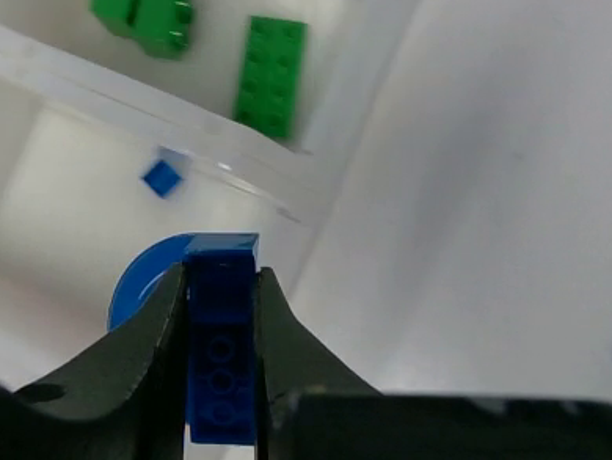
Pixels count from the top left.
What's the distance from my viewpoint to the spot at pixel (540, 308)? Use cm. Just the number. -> 33.4
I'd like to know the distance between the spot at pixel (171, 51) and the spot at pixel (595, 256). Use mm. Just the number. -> 246
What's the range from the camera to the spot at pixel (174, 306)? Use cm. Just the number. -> 11.3
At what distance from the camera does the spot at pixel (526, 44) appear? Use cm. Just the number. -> 33.5
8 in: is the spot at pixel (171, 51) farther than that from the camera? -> Yes.
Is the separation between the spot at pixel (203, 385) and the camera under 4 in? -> No.
